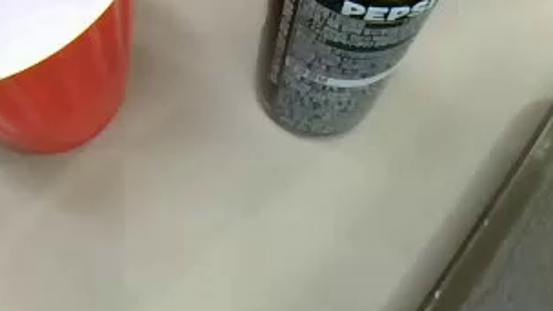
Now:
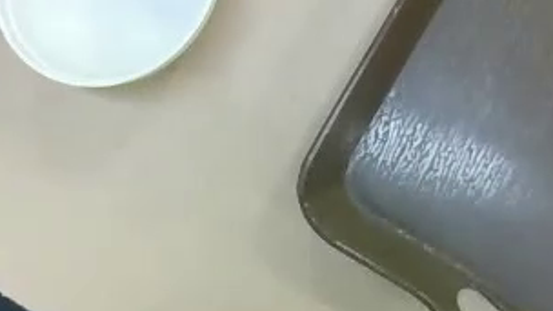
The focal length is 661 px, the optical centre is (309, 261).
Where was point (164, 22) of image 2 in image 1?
out of view
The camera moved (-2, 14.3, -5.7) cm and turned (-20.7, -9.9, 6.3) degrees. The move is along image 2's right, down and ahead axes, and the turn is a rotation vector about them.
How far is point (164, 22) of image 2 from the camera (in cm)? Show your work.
Same point in image 1: out of view, so can't triangulate
Estimated depth ~ 31.9 cm
